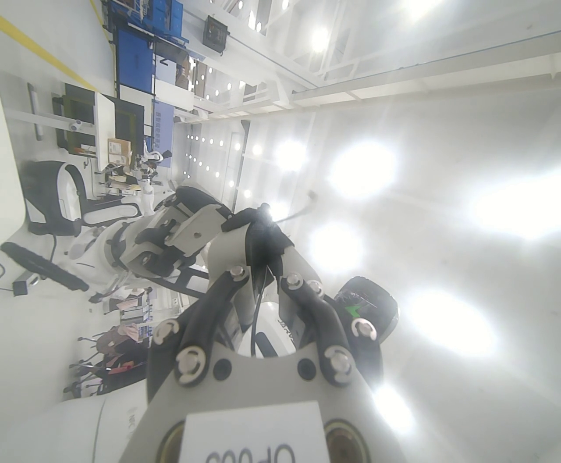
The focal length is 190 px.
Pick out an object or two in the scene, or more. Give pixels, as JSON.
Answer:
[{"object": "strap", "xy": [259, 298]}]

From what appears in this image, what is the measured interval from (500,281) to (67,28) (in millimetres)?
6391

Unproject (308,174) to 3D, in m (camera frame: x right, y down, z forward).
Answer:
(0.984, -1.414, 4.979)

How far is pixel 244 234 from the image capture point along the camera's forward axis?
0.351ft

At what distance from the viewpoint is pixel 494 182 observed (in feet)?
8.657

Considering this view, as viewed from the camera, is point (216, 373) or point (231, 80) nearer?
point (216, 373)

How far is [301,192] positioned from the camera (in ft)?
16.779

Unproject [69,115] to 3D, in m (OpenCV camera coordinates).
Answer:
(-2.277, -1.298, 2.213)

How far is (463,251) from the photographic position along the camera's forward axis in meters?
2.915

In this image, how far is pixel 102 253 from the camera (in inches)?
8.47

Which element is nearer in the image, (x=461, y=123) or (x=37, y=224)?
(x=37, y=224)

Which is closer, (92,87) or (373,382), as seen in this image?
(373,382)

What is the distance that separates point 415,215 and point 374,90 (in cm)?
245.4

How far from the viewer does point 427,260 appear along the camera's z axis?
3.263 m

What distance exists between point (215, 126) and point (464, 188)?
276.15 inches

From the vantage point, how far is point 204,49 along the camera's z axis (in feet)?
13.515

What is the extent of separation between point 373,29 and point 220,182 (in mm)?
5477

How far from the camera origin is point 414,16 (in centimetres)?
316.0
